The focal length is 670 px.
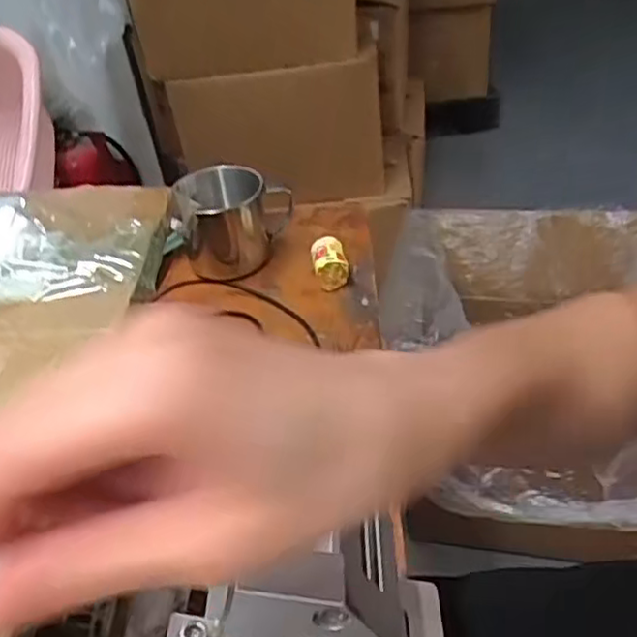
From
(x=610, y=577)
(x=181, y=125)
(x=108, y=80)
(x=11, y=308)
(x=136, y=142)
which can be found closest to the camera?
(x=11, y=308)

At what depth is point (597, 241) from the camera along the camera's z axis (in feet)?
3.632

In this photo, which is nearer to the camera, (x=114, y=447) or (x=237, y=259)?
(x=114, y=447)

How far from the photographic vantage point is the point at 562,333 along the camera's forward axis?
0.291 metres

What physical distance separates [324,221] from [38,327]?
1.204 ft

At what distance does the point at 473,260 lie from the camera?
1.131 metres

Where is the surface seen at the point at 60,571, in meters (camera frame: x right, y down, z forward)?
(-0.055, 0.054, 0.144)

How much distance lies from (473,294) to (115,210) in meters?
0.908

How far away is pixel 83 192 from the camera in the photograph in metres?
0.364

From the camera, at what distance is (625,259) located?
113.3 cm

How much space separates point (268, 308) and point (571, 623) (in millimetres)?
313

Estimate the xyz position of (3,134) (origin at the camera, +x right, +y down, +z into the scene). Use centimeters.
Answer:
(-28.0, -16.4, 59.6)

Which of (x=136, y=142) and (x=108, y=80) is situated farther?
(x=136, y=142)

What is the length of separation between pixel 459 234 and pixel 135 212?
85.5 centimetres

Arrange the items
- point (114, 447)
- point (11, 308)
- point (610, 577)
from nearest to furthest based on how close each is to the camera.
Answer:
point (114, 447) → point (11, 308) → point (610, 577)

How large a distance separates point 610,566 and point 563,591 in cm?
3.8

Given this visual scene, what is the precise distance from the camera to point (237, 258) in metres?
0.541

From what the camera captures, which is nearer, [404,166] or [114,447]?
[114,447]

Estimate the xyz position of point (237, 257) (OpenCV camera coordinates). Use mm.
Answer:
(-65, -49, 541)

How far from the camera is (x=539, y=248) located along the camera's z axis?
1.121 meters

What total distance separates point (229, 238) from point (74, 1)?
34.67 inches

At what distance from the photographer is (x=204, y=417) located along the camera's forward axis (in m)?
0.140

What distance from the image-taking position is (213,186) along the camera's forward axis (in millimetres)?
535
